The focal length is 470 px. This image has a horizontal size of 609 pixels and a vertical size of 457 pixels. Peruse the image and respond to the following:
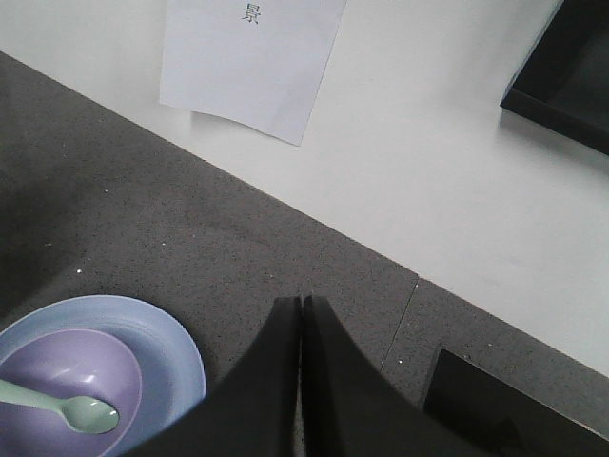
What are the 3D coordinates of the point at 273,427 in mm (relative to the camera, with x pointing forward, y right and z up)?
(64, -4, -30)

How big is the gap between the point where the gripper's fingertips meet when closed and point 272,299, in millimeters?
513

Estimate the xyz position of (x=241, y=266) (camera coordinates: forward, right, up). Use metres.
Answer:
(0.652, -0.088, -0.079)

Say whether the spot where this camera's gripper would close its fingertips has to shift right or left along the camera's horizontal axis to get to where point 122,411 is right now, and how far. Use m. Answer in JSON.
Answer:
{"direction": "left", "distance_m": 0.183}

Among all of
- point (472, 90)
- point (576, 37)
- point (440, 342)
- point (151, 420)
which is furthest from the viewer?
point (440, 342)

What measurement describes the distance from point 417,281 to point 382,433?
66.2 cm

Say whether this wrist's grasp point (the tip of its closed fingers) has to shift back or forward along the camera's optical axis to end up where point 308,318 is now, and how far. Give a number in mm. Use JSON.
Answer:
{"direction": "back", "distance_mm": 18}

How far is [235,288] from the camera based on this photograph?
2.044ft

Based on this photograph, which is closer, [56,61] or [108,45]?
[108,45]

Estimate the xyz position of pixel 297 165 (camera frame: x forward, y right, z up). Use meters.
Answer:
(0.692, -0.012, 0.064)

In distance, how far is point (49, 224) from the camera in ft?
2.08

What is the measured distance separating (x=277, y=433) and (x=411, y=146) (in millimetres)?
562

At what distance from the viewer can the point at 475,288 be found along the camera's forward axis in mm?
677

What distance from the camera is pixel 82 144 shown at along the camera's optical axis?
0.76 m

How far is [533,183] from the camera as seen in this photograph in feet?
1.82

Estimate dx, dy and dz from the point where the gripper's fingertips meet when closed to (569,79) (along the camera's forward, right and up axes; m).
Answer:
(0.308, 0.236, 0.145)

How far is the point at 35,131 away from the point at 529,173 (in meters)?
0.72

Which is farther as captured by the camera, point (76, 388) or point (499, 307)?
point (499, 307)

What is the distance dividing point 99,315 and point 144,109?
14.27 inches

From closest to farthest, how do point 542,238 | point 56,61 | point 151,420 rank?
point 151,420 < point 542,238 < point 56,61

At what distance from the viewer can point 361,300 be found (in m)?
0.66

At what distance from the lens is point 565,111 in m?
0.44

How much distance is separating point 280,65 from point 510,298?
0.45 m

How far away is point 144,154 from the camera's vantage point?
0.78 m

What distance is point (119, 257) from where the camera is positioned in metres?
0.62

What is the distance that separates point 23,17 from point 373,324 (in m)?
0.72

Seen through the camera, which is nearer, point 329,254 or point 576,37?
point 576,37
